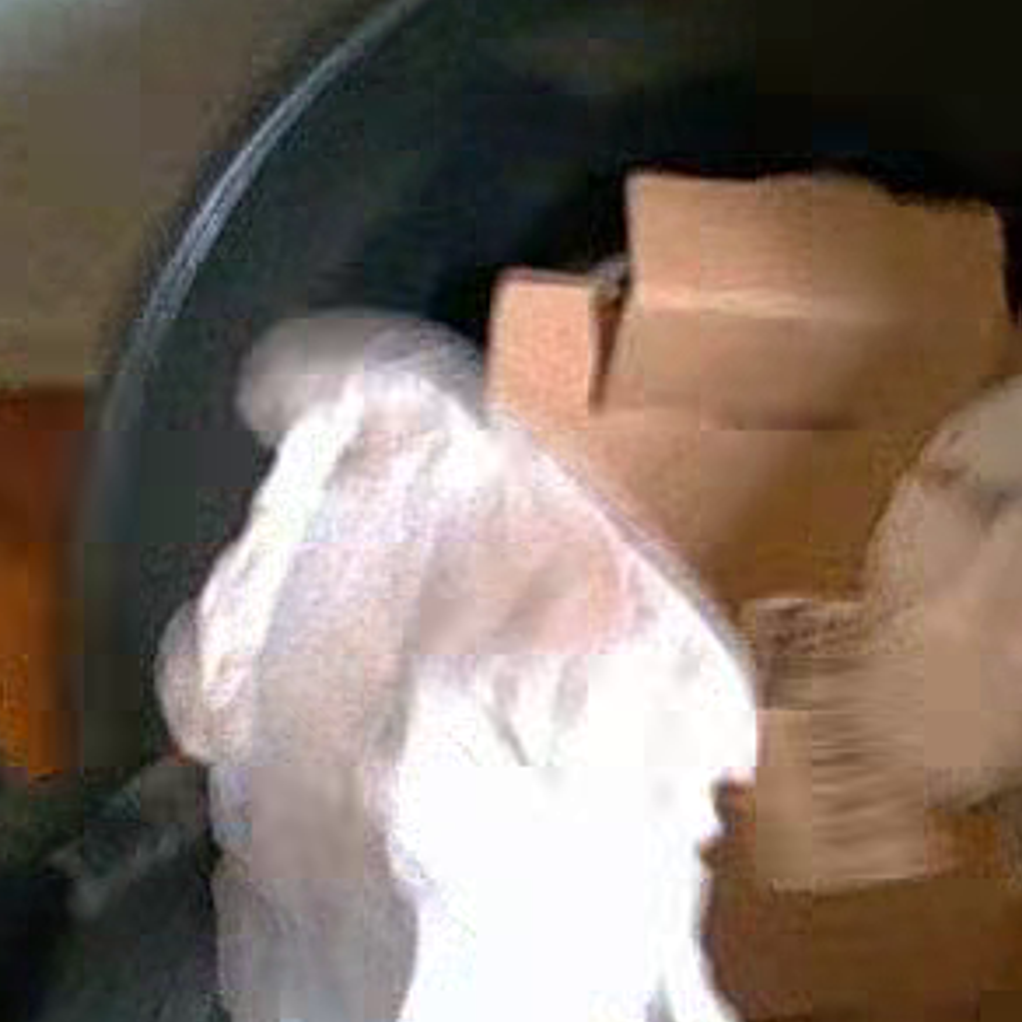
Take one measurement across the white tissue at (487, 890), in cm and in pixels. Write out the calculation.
Actual size ≈ 3.2 cm
Opposite edges: (219, 896), (705, 886)
Apparent size = √((705 − 219)² + (896 − 886)²) = 486 px
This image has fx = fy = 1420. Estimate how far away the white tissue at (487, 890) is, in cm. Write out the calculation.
Distance = focal length × actual size ÷ apparent size = 1420 × 3.2 ÷ 486 = 9.3 cm
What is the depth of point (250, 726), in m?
0.092
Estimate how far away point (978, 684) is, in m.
0.319
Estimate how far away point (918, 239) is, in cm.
32.4
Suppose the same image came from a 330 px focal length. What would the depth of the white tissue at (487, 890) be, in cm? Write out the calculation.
Distance = focal length × actual size ÷ apparent size = 330 × 3.2 ÷ 486 = 2.2 cm
